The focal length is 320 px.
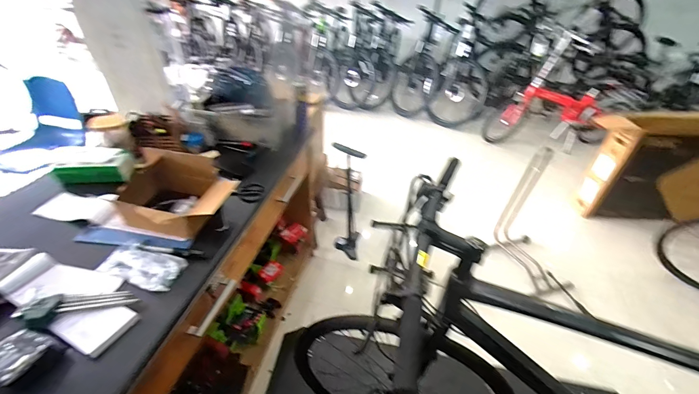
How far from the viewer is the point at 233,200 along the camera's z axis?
108.6 cm

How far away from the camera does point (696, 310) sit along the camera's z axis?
186.8cm

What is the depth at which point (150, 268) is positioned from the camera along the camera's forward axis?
0.810m

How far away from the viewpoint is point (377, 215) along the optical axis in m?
2.558

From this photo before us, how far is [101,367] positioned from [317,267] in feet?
5.130

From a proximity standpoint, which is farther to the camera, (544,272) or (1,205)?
(544,272)

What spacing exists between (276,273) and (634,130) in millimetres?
2362

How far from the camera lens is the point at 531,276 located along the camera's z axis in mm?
1944

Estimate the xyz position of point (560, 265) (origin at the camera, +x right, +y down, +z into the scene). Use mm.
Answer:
(1473, 478, 2252)

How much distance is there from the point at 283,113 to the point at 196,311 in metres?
0.812

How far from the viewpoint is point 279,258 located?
1795mm

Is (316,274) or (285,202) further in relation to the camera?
(316,274)

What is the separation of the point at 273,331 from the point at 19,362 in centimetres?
111.3

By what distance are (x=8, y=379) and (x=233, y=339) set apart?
946 mm

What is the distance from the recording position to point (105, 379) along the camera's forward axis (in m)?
0.655

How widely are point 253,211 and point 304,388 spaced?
0.793 meters

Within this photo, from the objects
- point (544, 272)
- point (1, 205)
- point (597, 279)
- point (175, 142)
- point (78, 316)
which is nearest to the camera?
point (78, 316)

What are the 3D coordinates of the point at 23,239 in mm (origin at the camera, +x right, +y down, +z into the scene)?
(-1031, 133, 1020)

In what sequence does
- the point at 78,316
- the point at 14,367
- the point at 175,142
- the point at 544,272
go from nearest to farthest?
1. the point at 14,367
2. the point at 78,316
3. the point at 175,142
4. the point at 544,272

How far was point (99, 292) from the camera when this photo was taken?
2.622 feet

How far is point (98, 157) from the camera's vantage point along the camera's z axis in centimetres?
123.5

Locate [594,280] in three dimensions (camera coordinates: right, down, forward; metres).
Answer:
(1.622, 0.555, 2.136)

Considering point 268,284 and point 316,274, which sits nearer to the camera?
point 268,284
